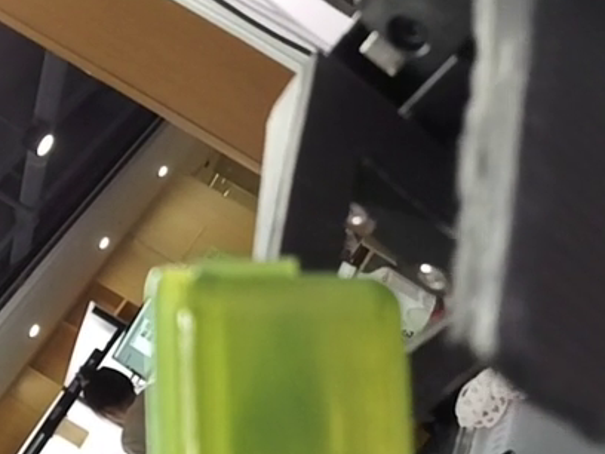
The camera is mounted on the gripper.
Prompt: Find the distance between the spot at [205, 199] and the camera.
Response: around 551.1 centimeters

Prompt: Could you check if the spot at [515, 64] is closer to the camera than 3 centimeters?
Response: nope

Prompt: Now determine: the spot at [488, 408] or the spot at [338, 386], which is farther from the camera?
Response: the spot at [488, 408]

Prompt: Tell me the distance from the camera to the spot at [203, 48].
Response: around 160.4 centimeters

